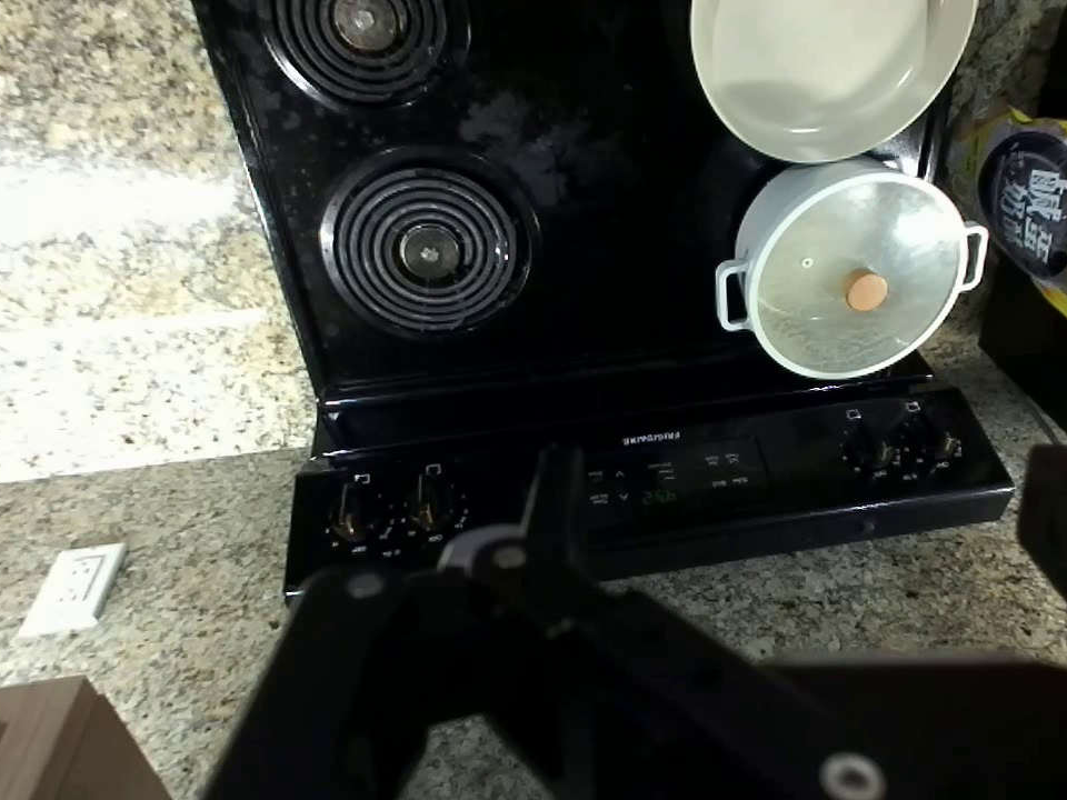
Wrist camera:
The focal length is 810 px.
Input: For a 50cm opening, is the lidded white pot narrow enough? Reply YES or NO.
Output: YES.
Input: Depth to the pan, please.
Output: 82.2cm.
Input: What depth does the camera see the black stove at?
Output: 87.8cm.
